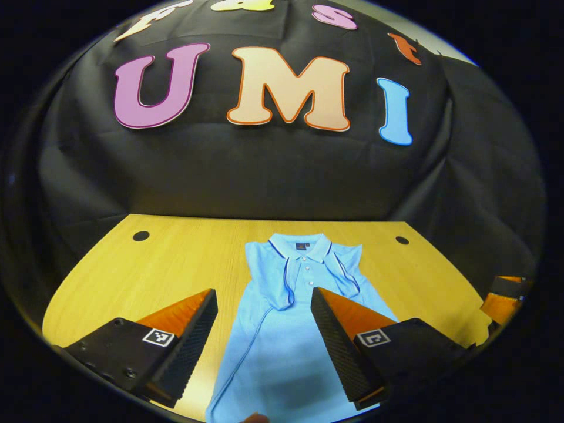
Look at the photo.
Operator: What's the spatial distance between the shirt seen at x=284, y=329 and the table seen at x=138, y=276 in centimeters? Tell me briefly.
Robot: roughly 31.9 centimeters
Operator: farther from camera: the table seen at x=138, y=276 or the shirt seen at x=284, y=329? Tell me briefly.
Robot: I'd go with the table.
Operator: Is pixel x=285, y=161 at less than 120 centimeters from the camera? True or false?
Robot: true
Operator: What's the distance to pixel x=149, y=187 from the camera position in centimeters? Tell me briefly.
Robot: Its depth is about 45.8 centimeters.
Operator: How far is it from pixel x=294, y=198 over to pixel x=263, y=277 in centimeters? Tell me briefly.
Robot: Somewhere around 29.2 centimeters.
Operator: Give the depth of pixel x=263, y=277 relative to the camera. Answer in centimeters. Tell me briefly.
Robot: Depth: 34.8 centimeters.
